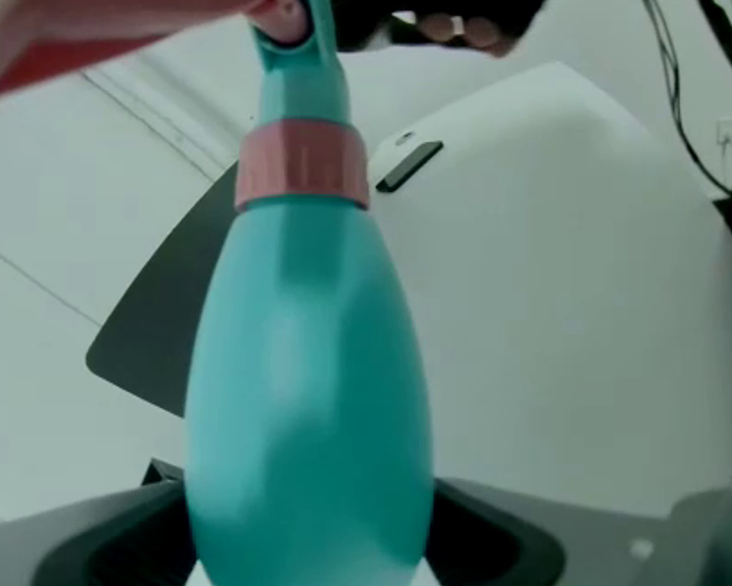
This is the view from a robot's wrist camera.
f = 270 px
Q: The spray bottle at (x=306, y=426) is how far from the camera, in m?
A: 0.05
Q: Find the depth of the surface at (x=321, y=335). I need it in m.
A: 0.06
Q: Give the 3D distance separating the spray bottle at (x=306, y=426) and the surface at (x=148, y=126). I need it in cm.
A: 89
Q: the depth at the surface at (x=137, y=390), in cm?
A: 24
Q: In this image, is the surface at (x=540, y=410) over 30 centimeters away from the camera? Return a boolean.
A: false
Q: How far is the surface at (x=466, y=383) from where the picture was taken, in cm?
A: 23
